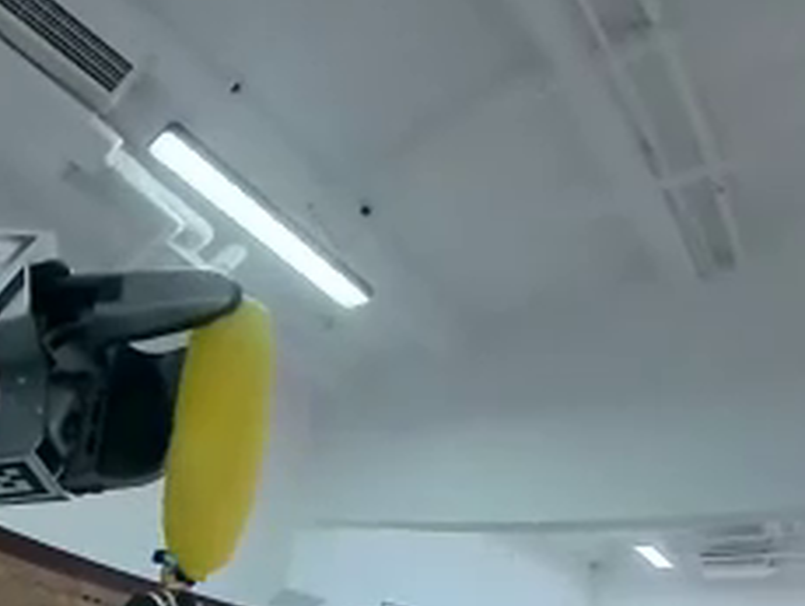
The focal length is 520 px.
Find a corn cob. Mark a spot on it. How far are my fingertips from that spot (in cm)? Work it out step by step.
Where the fingertips would meet: at (372, 595), depth ≈ 10.7 cm
Corn cob: at (218, 432), depth ≈ 27.3 cm
Forward = object depth - fingertip depth = 27.3 - 10.7 = 16.6 cm
Right of the fingertips ≈ -9.4 cm
Down from the fingertips ≈ -0.8 cm
Total distance = √(forward² + right² + down²) = √(16.6² + (-9.4)² + (-0.8)²) = 19.1 cm
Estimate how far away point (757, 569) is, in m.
5.166
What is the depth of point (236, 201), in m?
2.064
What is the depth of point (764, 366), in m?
2.206
